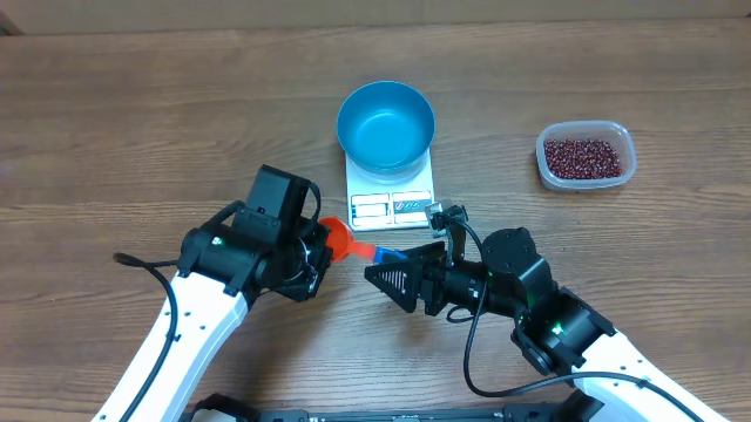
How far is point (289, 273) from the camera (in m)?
0.616
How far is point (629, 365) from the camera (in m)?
0.520
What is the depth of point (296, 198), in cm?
57.4
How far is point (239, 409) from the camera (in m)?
0.687
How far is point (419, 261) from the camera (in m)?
0.635
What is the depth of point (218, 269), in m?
0.482
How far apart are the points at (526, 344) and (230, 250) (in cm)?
32.8
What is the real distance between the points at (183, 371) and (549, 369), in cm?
36.9
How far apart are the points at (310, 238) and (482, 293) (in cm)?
21.9
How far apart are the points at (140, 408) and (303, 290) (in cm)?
26.8
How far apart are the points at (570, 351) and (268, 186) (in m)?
0.353
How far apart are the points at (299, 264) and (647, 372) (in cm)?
37.8
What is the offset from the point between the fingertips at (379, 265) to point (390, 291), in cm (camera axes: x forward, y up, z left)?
-4.8, -2.7, -1.3
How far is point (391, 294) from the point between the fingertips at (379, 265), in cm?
5.9
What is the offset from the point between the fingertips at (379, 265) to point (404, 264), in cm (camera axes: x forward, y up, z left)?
-7.3, 0.9, -2.9
